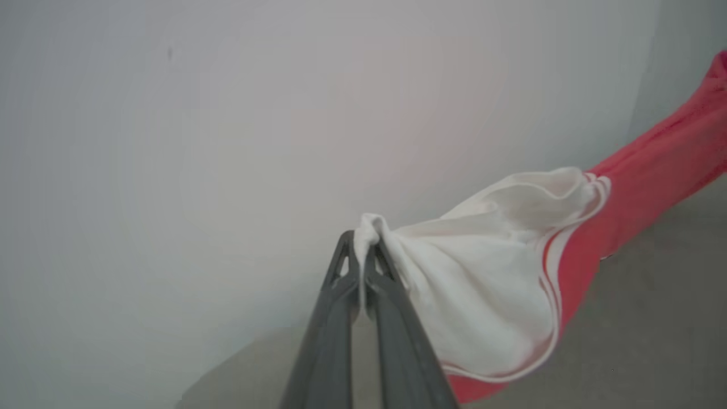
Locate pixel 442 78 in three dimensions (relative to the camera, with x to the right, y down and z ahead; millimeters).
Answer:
(112, -162, 388)

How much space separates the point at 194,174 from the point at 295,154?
0.141 meters

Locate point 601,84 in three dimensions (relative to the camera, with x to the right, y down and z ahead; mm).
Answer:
(400, -183, 452)

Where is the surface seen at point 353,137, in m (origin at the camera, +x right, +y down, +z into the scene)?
(-0.013, -0.083, 0.407)

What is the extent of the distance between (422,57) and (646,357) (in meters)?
0.394

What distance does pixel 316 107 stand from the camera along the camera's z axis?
373 mm

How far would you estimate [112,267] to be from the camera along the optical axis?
420mm

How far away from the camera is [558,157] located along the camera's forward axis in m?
0.506

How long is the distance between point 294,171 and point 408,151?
0.580ft

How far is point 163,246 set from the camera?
43.1 centimetres

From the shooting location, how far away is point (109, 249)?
1.331ft

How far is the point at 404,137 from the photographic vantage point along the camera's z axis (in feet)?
1.395

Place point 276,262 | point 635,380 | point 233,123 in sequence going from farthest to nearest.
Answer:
point 276,262, point 233,123, point 635,380

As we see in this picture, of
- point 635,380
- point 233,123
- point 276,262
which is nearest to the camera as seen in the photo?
point 635,380

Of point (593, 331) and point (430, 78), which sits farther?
point (430, 78)

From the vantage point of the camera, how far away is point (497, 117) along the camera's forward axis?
440 millimetres

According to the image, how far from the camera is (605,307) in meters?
0.278

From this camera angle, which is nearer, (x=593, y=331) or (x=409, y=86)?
(x=593, y=331)

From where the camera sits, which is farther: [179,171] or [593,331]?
[179,171]

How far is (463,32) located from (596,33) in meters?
0.222

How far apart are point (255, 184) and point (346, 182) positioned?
0.137 m

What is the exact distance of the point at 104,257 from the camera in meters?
0.409

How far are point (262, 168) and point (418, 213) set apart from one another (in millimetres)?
272
